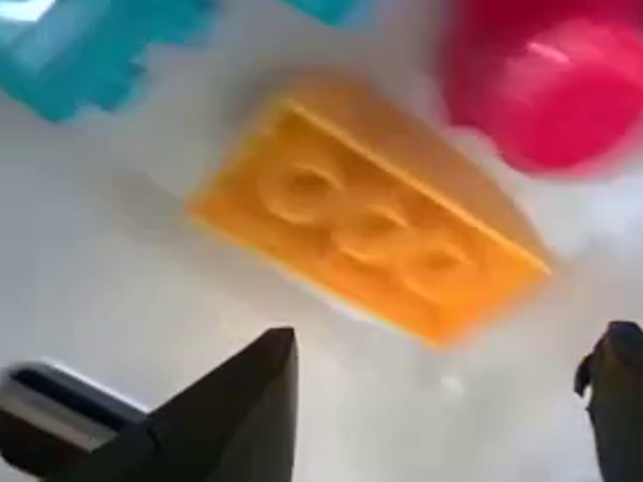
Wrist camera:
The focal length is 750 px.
Check whether the width of the orange block near (368, 230) is under 3.5 in. Reply YES or NO. YES.
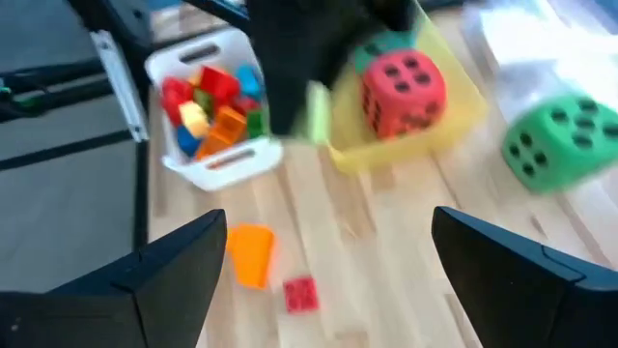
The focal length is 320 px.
Check whether the width of the small red block near (300, 292) is under 0.5 in. Reply YES or NO. NO.
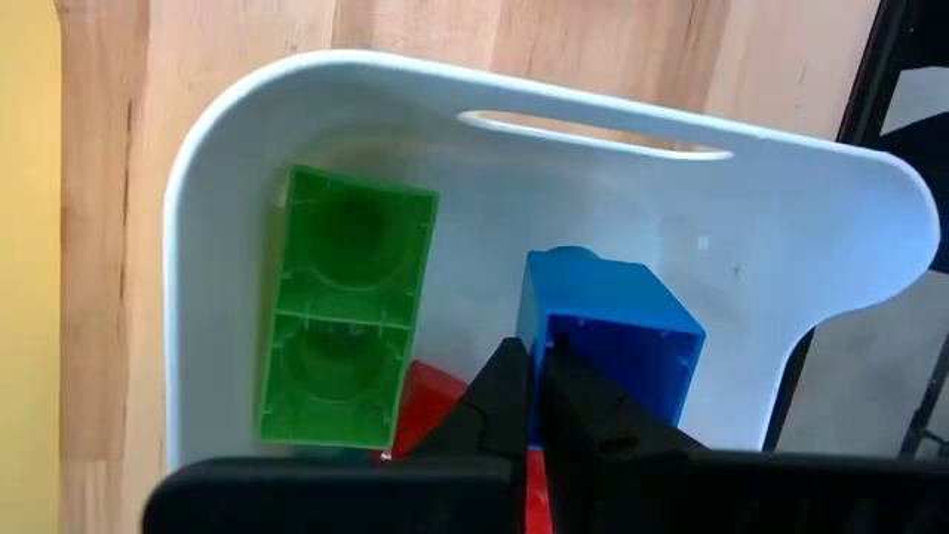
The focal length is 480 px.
Check whether the width of the green block near (344, 321) is under 3 in. Reply YES or NO. YES.
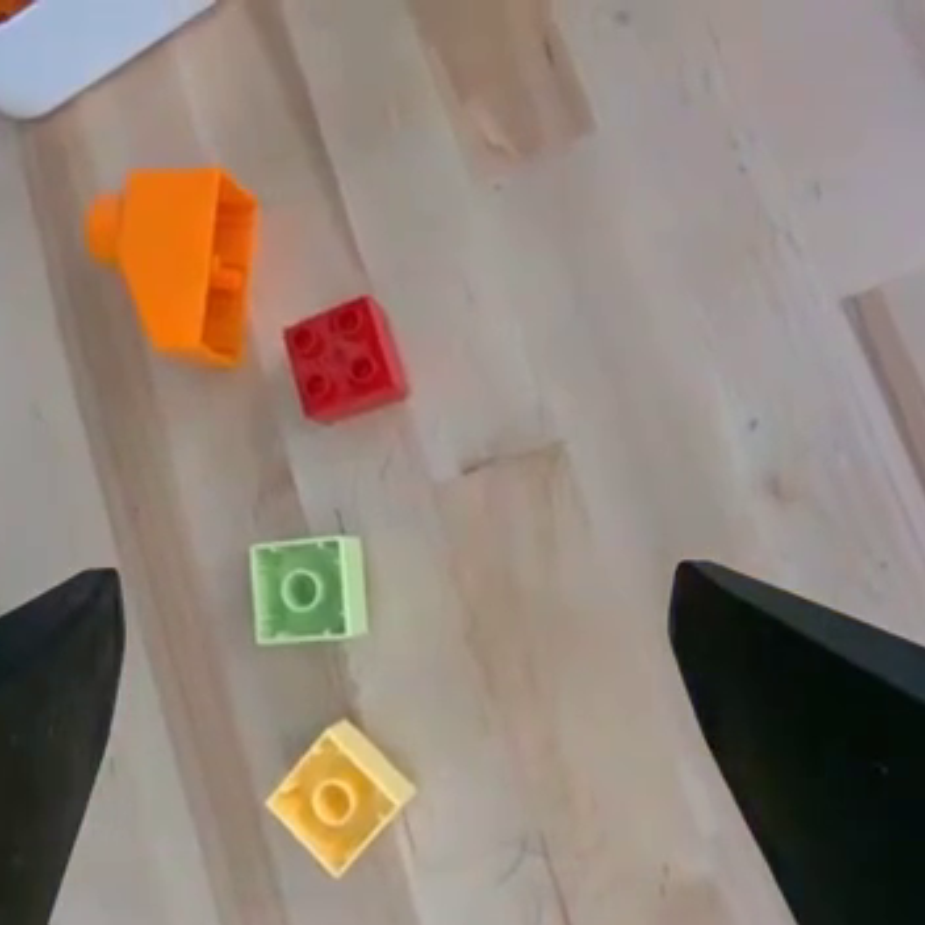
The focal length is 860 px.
Check whether the width of the light green square brick near (306, 587) is under 0.8 in. Reply YES or NO. NO.
